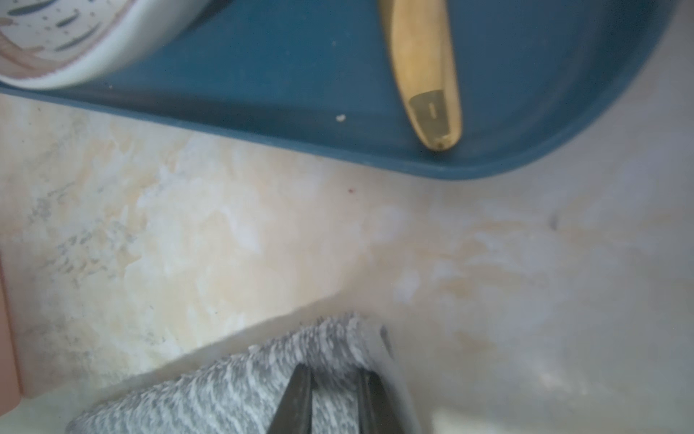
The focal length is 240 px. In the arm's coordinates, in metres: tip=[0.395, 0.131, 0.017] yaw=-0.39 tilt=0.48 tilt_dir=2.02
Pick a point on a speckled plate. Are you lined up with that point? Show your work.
Speckled plate: at (56, 45)
Spot straight below the gripper: (345, 365)
Error right in the picture ≈ -0.110 m
Error up in the picture ≈ 0.114 m
Picture right, in the arm's axes = (cos(yaw), sin(yaw)) = (cos(-0.39), sin(-0.39)) = (0.925, -0.380)
Picture up, in the arm's axes = (-sin(yaw), cos(yaw)) = (0.380, 0.925)
Move = error right · picture right + error up · picture up = -0.110 · (0.925, -0.380) + 0.114 · (0.380, 0.925) = (-0.058, 0.147) m
New position = tip + move = (0.395, 0.131) + (-0.058, 0.147) = (0.337, 0.278) m
Distance to move = √((-0.058)² + 0.147²) = 0.158 m
Lined up (within 0.02 m)? 0.158 ≥ 0.02, so no
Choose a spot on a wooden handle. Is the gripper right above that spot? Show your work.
Wooden handle: at (424, 75)
Spot straight below the gripper: (345, 365)
Error right in the picture ≈ 0.025 m
Error up in the picture ≈ 0.092 m
Picture right, in the arm's axes = (cos(yaw), sin(yaw)) = (cos(-0.39), sin(-0.39)) = (0.925, -0.380)
Picture up, in the arm's axes = (-sin(yaw), cos(yaw)) = (0.380, 0.925)
Move = error right · picture right + error up · picture up = 0.025 · (0.925, -0.380) + 0.092 · (0.380, 0.925) = (0.058, 0.076) m
New position = tip + move = (0.395, 0.131) + (0.058, 0.076) = (0.453, 0.207) m
Distance to move = √(0.058² + 0.076²) = 0.096 m
Lined up (within 0.02 m)? 0.096 ≥ 0.02, so no
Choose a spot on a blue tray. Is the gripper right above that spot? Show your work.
Blue tray: at (263, 113)
Spot straight below the gripper: (345, 365)
Error right in the picture ≈ -0.035 m
Error up in the picture ≈ 0.090 m
Picture right, in the arm's axes = (cos(yaw), sin(yaw)) = (cos(-0.39), sin(-0.39)) = (0.925, -0.380)
Picture up, in the arm's axes = (-sin(yaw), cos(yaw)) = (0.380, 0.925)
Move = error right · picture right + error up · picture up = -0.035 · (0.925, -0.380) + 0.090 · (0.380, 0.925) = (0.002, 0.097) m
New position = tip + move = (0.395, 0.131) + (0.002, 0.097) = (0.397, 0.228) m
Distance to move = √(0.002² + 0.097²) = 0.097 m
Lined up (within 0.02 m)? 0.097 ≥ 0.02, so no
